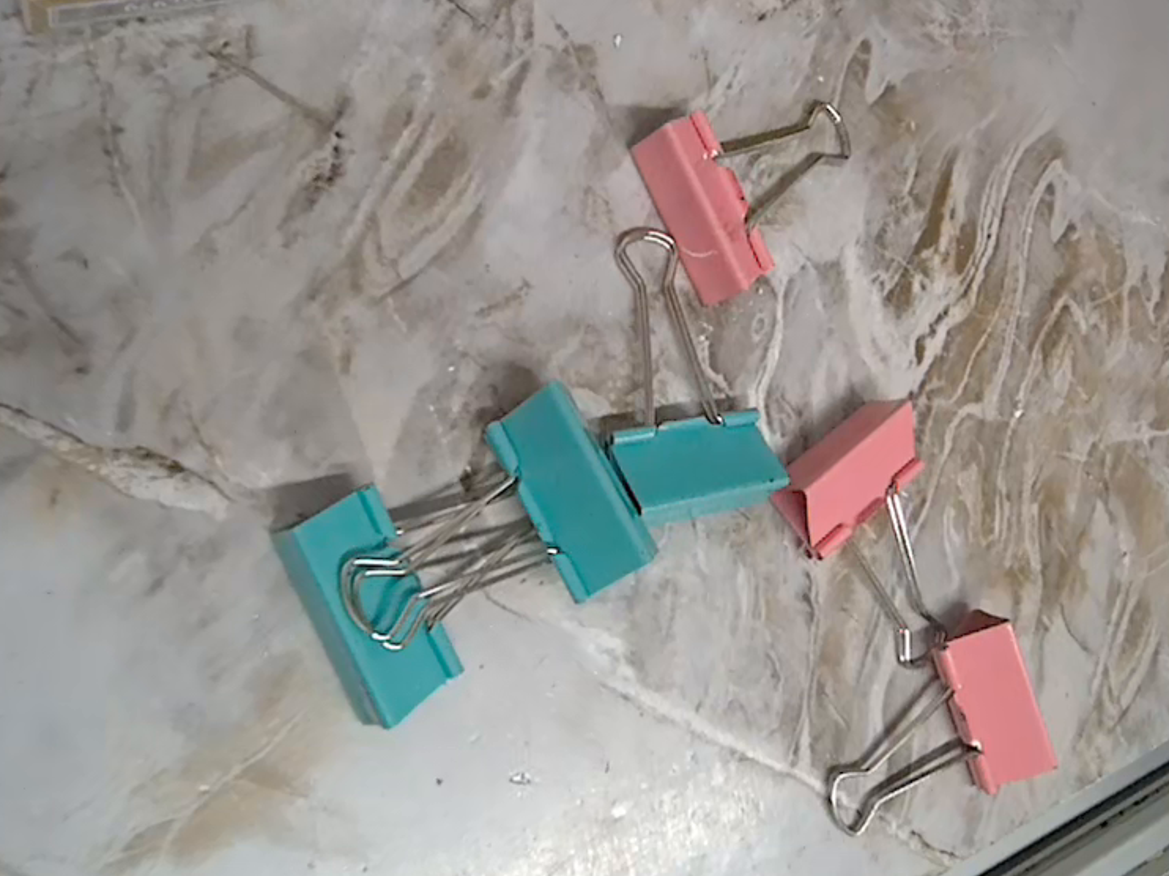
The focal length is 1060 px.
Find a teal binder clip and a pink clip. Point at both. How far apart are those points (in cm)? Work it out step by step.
Teal binder clip: pixel (571, 492), depth ≈ 27.7 cm
Pink clip: pixel (854, 467), depth ≈ 32.9 cm
Offset across the image ≈ 8.5 cm
Depth offset = 32.9 - 27.7 = 5.2 cm
Straight-line distance = sqrt(offset across the image^2 + depth offset^2) = sqrt(8.5^2 + 5.2^2) = 10.0 cm
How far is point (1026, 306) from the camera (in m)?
0.389
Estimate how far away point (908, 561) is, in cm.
35.0
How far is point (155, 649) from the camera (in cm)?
24.5
